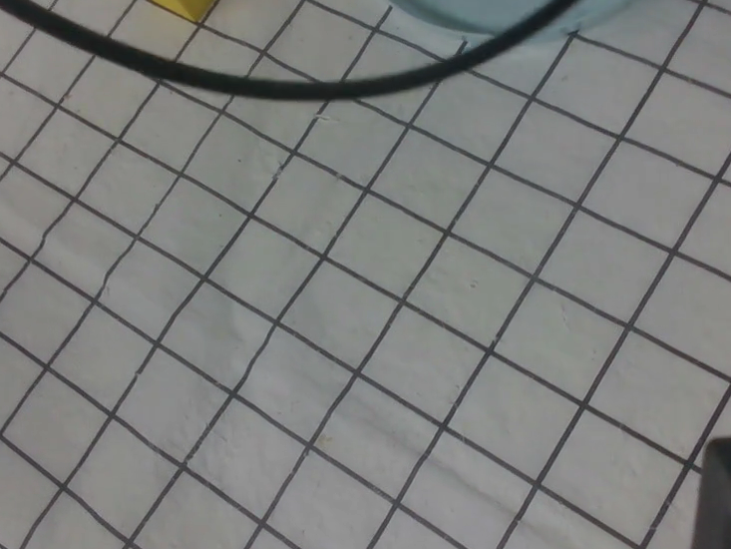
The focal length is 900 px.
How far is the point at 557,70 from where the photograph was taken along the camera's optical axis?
0.459m

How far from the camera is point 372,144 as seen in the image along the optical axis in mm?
476

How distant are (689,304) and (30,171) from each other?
373mm

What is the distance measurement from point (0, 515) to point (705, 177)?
1.246 feet

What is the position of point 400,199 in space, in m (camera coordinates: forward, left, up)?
(0.459, -0.018, 0.038)

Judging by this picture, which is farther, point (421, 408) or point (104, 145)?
point (104, 145)

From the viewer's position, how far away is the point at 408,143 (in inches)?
18.49

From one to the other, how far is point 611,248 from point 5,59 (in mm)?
393

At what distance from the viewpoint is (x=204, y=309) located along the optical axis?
0.468 metres

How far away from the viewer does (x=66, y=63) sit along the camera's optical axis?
561 millimetres

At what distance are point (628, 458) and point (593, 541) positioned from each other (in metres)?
0.038

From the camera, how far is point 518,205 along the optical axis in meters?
0.439

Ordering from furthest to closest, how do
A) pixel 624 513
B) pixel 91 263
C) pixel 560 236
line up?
pixel 91 263, pixel 560 236, pixel 624 513

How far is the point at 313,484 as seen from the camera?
41.7cm

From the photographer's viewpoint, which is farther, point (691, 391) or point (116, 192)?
point (116, 192)

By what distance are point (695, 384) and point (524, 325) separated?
79 millimetres

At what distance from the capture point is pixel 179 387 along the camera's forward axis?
1.496 ft

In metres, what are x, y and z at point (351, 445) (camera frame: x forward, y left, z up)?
(0.419, 0.006, -0.079)

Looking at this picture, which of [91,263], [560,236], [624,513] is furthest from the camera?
[91,263]

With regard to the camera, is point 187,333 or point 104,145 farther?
point 104,145

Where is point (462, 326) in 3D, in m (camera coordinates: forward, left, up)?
(0.424, -0.046, -0.025)

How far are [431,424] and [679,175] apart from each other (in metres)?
0.165

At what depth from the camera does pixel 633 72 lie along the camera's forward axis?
44.6 cm
